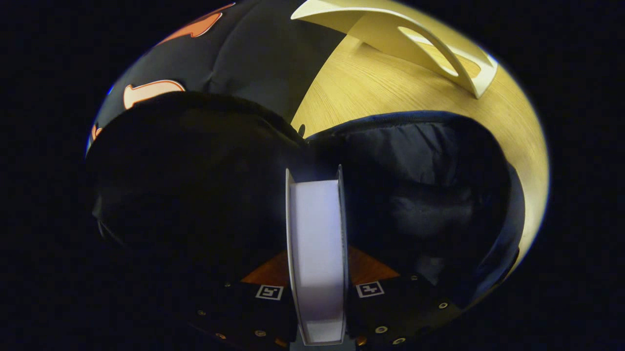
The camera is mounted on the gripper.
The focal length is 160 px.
what is distance of the spot at (424, 231) to the camera
In cm, please. 14.0 cm.
How far does the spot at (281, 94) lie from the point of view of this shot (cm)? 43.2 cm.
Camera distance of the spot at (379, 287) (cm)? 6.1 cm.
